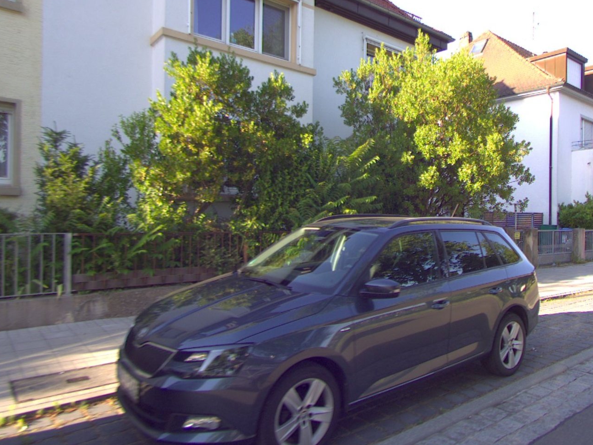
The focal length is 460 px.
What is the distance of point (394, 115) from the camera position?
9.49 metres

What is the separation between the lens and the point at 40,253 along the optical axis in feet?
20.0

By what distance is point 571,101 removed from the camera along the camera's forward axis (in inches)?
806

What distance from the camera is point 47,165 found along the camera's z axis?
6792 mm

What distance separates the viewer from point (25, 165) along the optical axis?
837 centimetres

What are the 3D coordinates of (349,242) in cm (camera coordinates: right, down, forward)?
(56, 20, 476)

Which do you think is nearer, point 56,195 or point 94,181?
point 56,195

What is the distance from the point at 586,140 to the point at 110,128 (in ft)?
73.0

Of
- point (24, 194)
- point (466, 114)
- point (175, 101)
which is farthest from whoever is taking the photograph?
point (466, 114)

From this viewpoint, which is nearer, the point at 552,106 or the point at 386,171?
the point at 386,171

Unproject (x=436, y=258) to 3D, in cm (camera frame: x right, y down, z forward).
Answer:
(121, 30, 386)

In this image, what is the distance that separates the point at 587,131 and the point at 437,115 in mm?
16457

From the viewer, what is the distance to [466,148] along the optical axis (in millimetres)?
10095

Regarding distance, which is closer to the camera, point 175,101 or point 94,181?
point 175,101

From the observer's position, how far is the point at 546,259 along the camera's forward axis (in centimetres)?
1361

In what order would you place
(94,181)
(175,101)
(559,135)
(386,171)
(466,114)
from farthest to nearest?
(559,135) → (386,171) → (466,114) → (94,181) → (175,101)

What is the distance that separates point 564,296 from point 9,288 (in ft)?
29.5

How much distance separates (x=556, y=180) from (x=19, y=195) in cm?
2037

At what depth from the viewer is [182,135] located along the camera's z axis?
6857 mm

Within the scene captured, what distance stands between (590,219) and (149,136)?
1841 centimetres

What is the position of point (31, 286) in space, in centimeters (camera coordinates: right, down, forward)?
(-326, 76, 609)

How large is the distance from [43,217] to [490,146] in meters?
7.91

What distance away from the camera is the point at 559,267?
12.5 m
